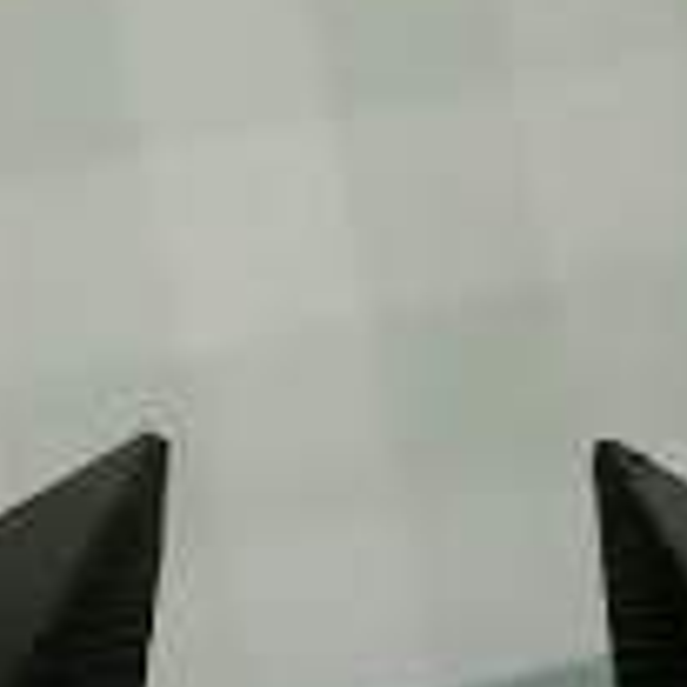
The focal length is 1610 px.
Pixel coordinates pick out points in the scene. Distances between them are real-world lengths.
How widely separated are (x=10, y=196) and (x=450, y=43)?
0.093 metres

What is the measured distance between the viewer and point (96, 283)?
1.052 feet

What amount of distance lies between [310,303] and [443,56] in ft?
0.188

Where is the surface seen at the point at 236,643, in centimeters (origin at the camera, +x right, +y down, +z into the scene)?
(-2.2, 6.1, 33.4)

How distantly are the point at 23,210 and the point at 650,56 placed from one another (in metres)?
0.132

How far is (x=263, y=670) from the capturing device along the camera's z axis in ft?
1.099

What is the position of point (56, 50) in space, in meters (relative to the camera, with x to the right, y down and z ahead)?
(-0.056, -0.057, 0.313)

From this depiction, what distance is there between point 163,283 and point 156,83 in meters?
0.040

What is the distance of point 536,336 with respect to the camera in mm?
334

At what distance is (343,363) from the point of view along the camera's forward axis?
32.9 centimetres

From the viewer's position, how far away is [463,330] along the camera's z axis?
0.332 metres

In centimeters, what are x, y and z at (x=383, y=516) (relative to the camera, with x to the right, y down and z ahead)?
(0.8, 3.6, 33.5)

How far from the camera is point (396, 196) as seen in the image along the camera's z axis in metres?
0.327

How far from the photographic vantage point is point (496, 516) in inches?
13.30

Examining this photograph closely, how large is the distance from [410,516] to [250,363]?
47 millimetres

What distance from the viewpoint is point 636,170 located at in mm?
333

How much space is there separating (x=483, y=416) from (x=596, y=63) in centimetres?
7.7

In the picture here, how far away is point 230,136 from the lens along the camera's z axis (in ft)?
1.051
